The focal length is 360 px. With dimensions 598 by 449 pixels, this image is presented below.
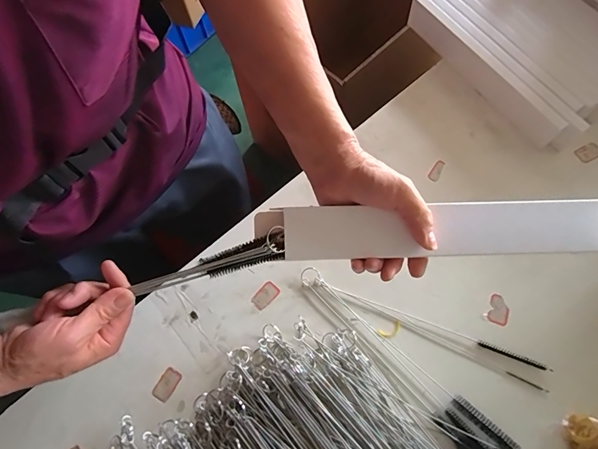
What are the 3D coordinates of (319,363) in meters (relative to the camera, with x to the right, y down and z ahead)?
(0.025, 0.163, 0.421)

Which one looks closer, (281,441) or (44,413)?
(281,441)

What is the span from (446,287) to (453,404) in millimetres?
137

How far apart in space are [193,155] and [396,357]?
376mm

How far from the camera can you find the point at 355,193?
1.095 ft

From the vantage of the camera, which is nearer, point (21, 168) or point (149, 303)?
point (21, 168)

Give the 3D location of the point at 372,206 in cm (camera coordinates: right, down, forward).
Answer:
(7.0, -1.7, 34.0)

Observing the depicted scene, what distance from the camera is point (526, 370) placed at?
0.424 m

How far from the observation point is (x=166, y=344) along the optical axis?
1.503 ft

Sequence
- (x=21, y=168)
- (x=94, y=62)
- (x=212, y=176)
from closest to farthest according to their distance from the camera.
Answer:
(x=94, y=62), (x=21, y=168), (x=212, y=176)

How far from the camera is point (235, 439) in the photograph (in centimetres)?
38.9

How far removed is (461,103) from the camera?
0.558m

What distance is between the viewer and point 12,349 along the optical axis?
0.308 m

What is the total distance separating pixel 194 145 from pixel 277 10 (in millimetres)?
230

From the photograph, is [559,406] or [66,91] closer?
[66,91]

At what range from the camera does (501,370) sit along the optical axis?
426mm

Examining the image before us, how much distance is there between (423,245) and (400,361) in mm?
177

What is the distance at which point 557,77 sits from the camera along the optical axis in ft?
1.670

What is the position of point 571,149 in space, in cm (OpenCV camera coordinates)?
(39.9, -10.9, 52.5)

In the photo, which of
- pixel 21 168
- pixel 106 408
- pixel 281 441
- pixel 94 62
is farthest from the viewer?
pixel 106 408

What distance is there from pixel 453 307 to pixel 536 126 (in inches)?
11.45

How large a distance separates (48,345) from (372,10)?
3.590 feet

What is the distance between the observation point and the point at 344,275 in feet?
1.584
